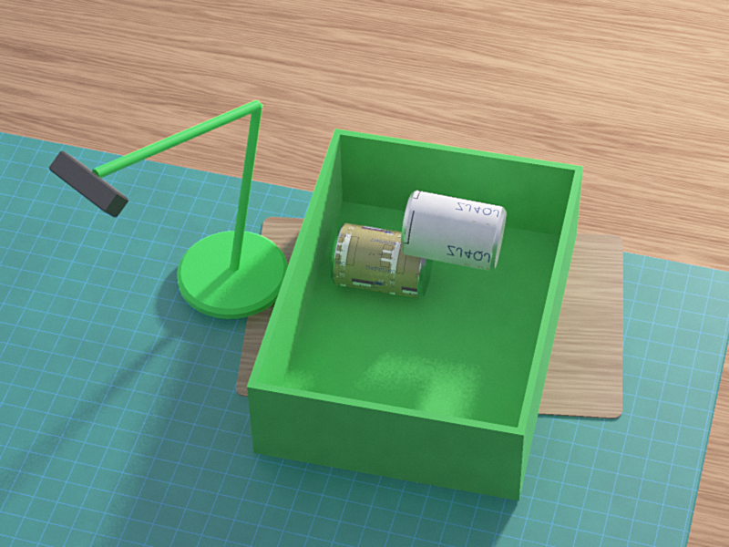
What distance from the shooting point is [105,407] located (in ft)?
7.379

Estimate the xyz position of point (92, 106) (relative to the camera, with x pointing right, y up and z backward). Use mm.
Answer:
(-526, 324, -3822)

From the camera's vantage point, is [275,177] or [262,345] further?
[275,177]

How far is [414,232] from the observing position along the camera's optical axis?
7.329 feet

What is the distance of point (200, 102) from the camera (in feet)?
12.543

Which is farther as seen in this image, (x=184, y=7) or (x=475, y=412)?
(x=184, y=7)

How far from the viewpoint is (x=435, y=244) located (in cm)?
223.5

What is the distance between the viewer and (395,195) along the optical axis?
2417mm

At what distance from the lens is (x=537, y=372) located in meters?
2.116

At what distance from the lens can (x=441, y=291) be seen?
7.703ft

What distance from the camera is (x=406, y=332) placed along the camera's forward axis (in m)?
2.307

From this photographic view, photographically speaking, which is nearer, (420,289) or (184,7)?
(420,289)

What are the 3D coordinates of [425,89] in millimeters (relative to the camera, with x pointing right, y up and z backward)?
(118, 357, -3836)

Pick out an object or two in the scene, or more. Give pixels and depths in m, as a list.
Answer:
- can (377, 263): 2.295 m

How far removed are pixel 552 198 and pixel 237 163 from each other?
143.7 centimetres

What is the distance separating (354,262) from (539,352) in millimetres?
278

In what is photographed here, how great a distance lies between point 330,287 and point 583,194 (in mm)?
1375

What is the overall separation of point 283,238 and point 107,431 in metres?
0.347
